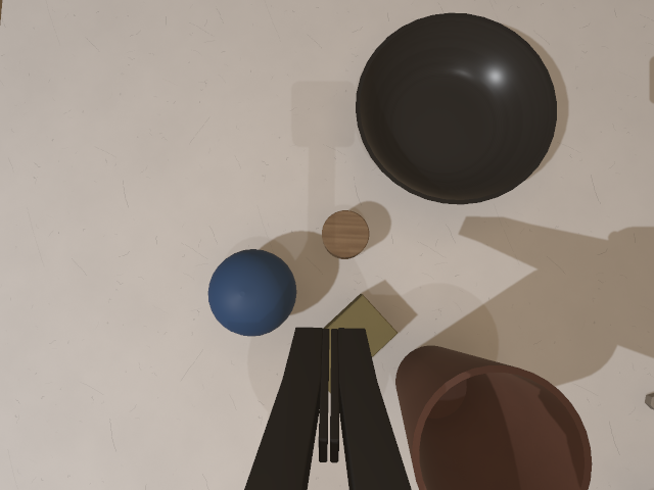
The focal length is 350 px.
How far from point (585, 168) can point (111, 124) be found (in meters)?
0.364

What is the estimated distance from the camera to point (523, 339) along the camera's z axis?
0.255 m

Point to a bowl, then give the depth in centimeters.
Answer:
(456, 108), 26.8 centimeters

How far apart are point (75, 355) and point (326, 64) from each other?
0.290m

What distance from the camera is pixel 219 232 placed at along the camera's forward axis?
267 mm

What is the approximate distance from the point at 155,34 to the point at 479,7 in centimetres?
25.8

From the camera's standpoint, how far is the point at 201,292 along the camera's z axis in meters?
0.263

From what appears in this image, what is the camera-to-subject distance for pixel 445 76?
0.269 metres

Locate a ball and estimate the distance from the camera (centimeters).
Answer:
(251, 292), 20.6 centimeters

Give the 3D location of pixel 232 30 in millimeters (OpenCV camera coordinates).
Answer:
(-75, -171, 282)

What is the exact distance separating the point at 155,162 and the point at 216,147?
48 mm

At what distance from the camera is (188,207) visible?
0.269 metres

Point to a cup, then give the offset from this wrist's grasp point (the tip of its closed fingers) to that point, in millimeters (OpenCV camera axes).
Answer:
(488,426), offset (96, 75, 83)

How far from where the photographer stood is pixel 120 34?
28.4cm

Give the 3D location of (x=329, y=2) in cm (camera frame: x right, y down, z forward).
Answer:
(0.2, -19.4, 28.3)

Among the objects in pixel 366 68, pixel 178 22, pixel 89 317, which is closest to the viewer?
pixel 366 68

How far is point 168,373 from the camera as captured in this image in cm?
25.8

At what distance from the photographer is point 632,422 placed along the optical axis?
248 mm

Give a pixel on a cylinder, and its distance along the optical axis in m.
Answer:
[344, 234], 0.240 m

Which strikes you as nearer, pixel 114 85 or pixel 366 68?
pixel 366 68

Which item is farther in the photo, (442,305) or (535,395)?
(442,305)
